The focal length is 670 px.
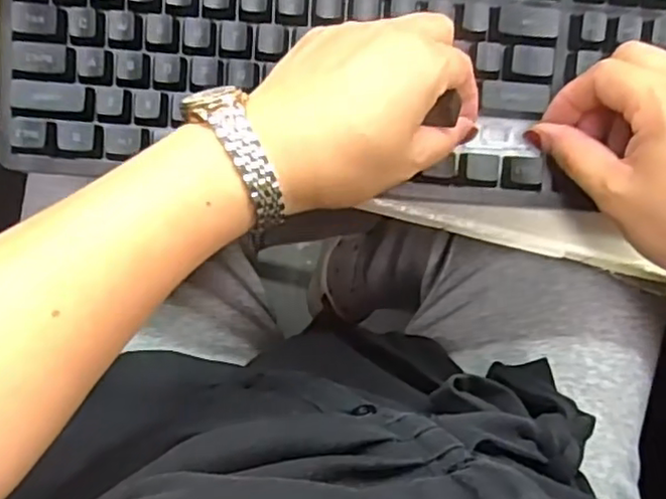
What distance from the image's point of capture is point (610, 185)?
31.6 centimetres

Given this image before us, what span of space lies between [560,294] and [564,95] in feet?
0.51

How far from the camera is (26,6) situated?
0.34 metres

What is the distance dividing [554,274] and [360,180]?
217 millimetres

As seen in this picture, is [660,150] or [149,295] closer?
[149,295]

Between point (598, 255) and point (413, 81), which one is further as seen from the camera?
point (598, 255)

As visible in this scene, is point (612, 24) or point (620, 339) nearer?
point (612, 24)

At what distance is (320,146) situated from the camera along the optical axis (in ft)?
0.90

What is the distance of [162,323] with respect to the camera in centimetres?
46.3

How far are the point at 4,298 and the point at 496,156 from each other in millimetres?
249

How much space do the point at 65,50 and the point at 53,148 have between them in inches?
1.95

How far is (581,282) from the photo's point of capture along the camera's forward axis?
17.44 inches

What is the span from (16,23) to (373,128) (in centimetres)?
19.8

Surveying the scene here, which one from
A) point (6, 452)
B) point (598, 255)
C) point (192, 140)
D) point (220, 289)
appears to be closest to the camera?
point (6, 452)

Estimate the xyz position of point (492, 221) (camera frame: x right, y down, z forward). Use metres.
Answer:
(0.095, -0.016, 0.398)

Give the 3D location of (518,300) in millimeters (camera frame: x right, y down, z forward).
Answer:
(129, 36, 457)

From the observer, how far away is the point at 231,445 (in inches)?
10.56

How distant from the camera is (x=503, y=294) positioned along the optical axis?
1.516 feet

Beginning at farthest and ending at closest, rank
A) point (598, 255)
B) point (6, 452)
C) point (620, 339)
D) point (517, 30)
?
1. point (620, 339)
2. point (598, 255)
3. point (517, 30)
4. point (6, 452)

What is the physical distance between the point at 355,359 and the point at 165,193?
0.19m

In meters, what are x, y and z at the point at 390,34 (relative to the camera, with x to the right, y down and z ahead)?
(0.025, -0.091, 0.292)

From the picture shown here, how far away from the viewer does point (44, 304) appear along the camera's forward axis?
0.24m

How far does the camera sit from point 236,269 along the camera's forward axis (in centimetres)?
52.5
